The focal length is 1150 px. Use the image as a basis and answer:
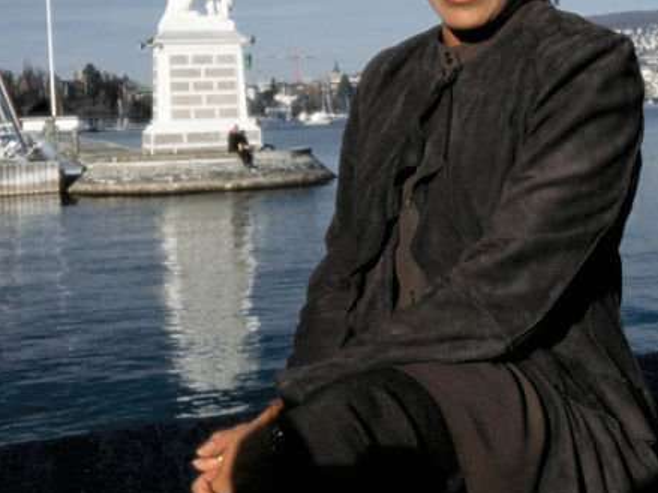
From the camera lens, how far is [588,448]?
174 cm

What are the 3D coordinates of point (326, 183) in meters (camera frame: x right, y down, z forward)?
(-0.09, -2.07, 37.91)

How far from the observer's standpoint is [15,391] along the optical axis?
1190 cm

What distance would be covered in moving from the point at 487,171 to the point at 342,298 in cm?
37

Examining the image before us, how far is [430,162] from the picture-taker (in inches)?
82.1

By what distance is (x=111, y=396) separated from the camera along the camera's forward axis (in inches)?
451

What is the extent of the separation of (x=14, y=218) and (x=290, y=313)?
1639 centimetres

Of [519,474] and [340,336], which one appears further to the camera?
[340,336]

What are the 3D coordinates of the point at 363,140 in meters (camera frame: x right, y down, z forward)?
(0.07, -0.21, 2.26)

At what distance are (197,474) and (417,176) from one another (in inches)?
27.1

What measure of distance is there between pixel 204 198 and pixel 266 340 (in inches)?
792

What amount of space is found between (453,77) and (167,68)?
115 ft

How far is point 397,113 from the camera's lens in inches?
86.2

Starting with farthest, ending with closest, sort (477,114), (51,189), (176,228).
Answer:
(51,189) > (176,228) > (477,114)

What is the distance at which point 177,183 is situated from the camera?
34543 millimetres

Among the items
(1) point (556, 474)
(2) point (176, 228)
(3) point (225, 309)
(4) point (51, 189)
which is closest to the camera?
(1) point (556, 474)

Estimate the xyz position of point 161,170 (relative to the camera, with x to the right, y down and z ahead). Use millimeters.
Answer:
(-5026, -2334, 35389)

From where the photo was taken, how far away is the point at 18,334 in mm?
14896

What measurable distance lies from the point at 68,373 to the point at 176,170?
23.0 m

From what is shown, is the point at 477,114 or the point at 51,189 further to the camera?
the point at 51,189

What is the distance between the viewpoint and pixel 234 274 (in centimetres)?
1953

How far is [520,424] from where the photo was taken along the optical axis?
171 centimetres

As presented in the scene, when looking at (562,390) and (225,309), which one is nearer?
(562,390)
